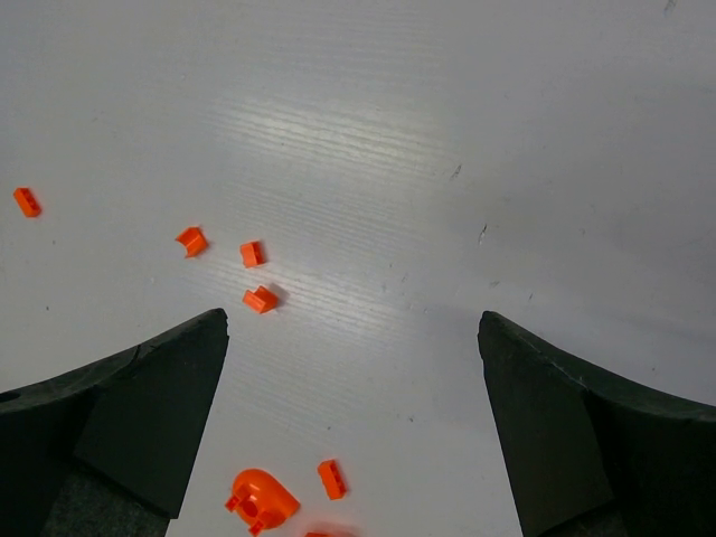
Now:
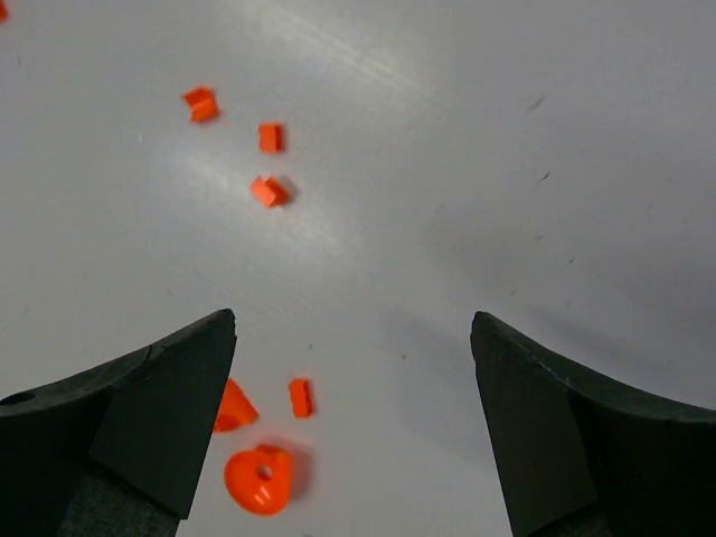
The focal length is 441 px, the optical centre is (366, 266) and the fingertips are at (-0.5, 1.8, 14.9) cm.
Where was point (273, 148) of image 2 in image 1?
[255, 263]
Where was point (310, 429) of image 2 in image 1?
[347, 508]
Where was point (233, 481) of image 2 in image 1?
out of view
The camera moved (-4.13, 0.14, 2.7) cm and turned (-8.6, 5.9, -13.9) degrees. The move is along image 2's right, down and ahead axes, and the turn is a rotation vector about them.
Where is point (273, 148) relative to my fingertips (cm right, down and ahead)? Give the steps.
Same point in image 1: (255, 263)
Lens distortion: small
With the camera's turn undone = (255, 263) rotated by (8.6, -5.9, 13.9) degrees = (216, 162)
Disparity in x = 216 − 273 = -57 px
Pixels from centre = 216 − 366 = -150 px
Depth = (focal length × move right − pixels from centre × move ahead) / disparity = (441 × (-4.13) − (-150) × 2.7) / (-57) = (-1821.33 − (-405)) / (-57) = -1416.33 / (-57) = 24.8 cm
Right of the camera = (x − centre x) × depth / focal length = (273 − 366) × 24.8 / 441 = -5.2 cm
Down from the camera = (y − centre y) × depth / focal length = (148 − 266) × 24.8 / 441 = -6.6 cm
From the fingertips = (right, down, depth) − fingertips = (-5.2, -6.6, 24.8) − (-0.5, 1.8, 14.9) = (-4.7, -8.4, 9.9) cm
Is that point where the fingertips would close? no
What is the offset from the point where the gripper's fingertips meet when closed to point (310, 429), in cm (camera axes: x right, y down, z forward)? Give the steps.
Same point in image 1: (347, 508)
Lens distortion: small
With the camera's turn undone = (347, 508) rotated by (8.6, -5.9, 13.9) degrees = (257, 415)
Disparity in x = 257 − 310 = -53 px
Pixels from centre = 257 − 366 = -109 px
Depth = (focal length × move right − pixels from centre × move ahead) / disparity = (441 × (-4.13) − (-109) × 2.7) / (-53) = (-1821.33 − (-294.3)) / (-53) = -1527.03 / (-53) = 28.8 cm
Right of the camera = (x − centre x) × depth / focal length = (310 − 366) × 28.8 / 441 = -3.7 cm
Down from the camera = (y − centre y) × depth / focal length = (429 − 266) × 28.8 / 441 = 10.6 cm
From the fingertips = (right, down, depth) − fingertips = (-3.7, 10.6, 28.8) − (-0.5, 1.8, 14.9) = (-3.2, 8.8, 13.9) cm
Is that point where the fingertips would close? no
